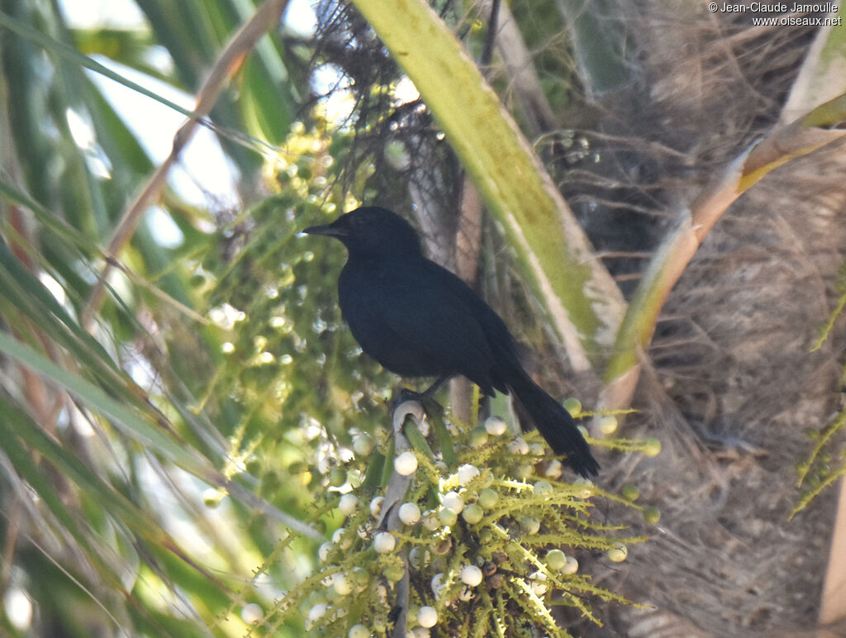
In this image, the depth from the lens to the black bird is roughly 72.0 centimetres.
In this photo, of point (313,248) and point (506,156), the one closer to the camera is point (506,156).
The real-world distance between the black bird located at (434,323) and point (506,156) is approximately 15.1 centimetres.
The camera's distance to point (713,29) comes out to 63.2 centimetres.
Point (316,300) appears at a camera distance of 68.0 centimetres.
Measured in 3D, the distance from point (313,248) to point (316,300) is 3.0 centimetres.
